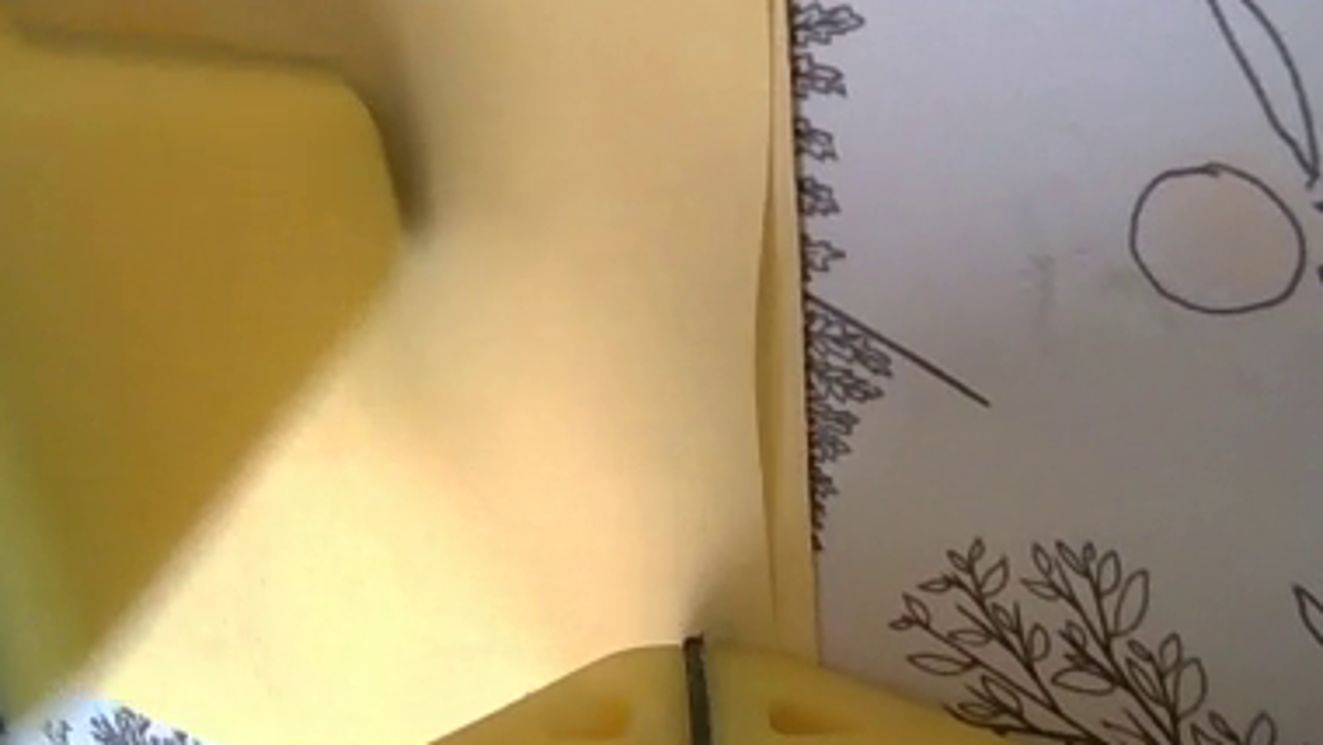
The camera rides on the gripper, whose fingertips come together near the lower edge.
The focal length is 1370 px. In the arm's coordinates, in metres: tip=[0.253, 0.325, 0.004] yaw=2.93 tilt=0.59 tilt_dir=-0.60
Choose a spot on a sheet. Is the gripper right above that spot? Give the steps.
Sheet: pixel (558, 60)
Where the gripper would land: (708, 712)
Error right in the picture ≈ -0.009 m
Error up in the picture ≈ 0.044 m
Picture right, in the arm's axes = (cos(yaw), sin(yaw)) = (cos(2.93), sin(2.93)) = (-0.978, 0.210)
Picture up, in the arm's axes = (-sin(yaw), cos(yaw)) = (-0.210, -0.978)
Move = error right · picture right + error up · picture up = -0.009 · (-0.978, 0.210) + 0.044 · (-0.210, -0.978) = (0.000, -0.045) m
Goal = tip + move = (0.253, 0.325) + (0.000, -0.045) = (0.253, 0.280) m
Length of the move = √(0.000² + (-0.045)²) = 0.045 m
Lined up (within 0.02 m)? 0.045 ≥ 0.02, so no
